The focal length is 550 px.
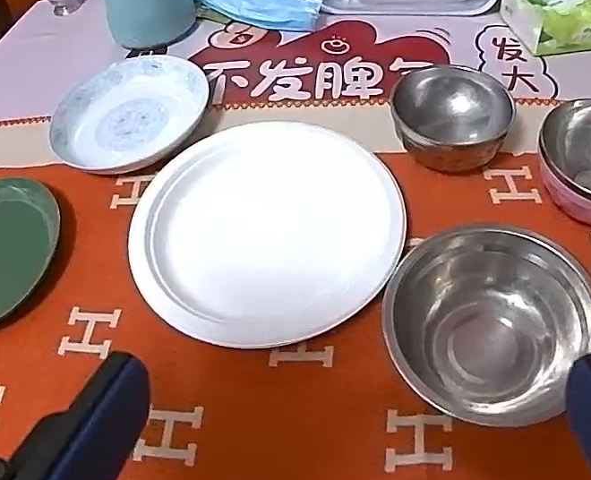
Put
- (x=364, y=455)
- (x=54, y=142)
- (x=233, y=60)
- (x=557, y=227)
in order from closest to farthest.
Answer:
(x=364, y=455)
(x=557, y=227)
(x=54, y=142)
(x=233, y=60)

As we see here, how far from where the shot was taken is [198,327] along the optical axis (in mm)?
394

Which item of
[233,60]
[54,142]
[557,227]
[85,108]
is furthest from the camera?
[233,60]

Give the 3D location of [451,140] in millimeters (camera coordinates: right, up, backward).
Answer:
(139, 89, -468)

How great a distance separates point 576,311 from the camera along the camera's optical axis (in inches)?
13.42

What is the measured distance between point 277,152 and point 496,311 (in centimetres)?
24.2

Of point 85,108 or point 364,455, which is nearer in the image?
point 364,455

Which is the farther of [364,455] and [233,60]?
[233,60]

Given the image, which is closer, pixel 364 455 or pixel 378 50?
pixel 364 455

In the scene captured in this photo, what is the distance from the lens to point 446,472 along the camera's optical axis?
324 mm

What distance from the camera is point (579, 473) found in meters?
0.307

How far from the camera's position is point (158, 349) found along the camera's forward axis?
1.318 ft

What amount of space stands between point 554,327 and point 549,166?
0.420 ft

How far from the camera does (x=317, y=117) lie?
21.09 inches

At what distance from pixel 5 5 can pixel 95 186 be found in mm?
1580

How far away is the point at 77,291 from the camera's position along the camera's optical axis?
1.442 ft

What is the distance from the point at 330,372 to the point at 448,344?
0.283 feet

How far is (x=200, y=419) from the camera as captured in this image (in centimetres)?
36.6

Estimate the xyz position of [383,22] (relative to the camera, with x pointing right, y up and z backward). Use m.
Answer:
(0.106, 0.269, -0.636)

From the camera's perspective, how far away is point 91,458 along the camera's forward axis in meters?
0.094

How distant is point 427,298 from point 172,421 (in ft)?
0.660

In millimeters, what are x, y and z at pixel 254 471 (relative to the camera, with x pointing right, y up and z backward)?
(-30, -153, -340)

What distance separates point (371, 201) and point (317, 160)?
0.230ft
